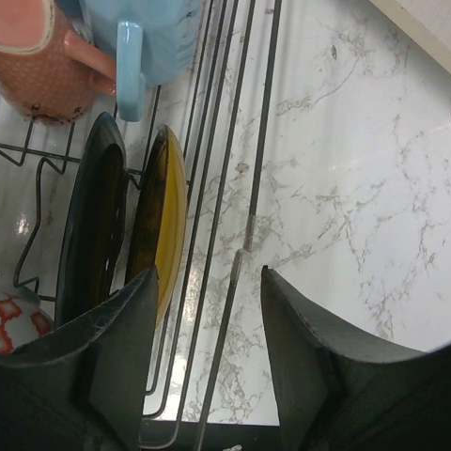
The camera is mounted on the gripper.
Operator: If the gripper had to move its fingertip point to the salmon-pink mug, what x, y, z displacement in cm along the camera axes (x right, y forward, z up) would that be?
Robot: (-9.7, 6.4, 11.2)
Operator: Describe the light-blue cup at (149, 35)'s position with the gripper's fingertips as the reference point: three values x, y, z in cm, camera axes x right, y forward, z up.
Robot: (-3.7, 7.4, 13.8)
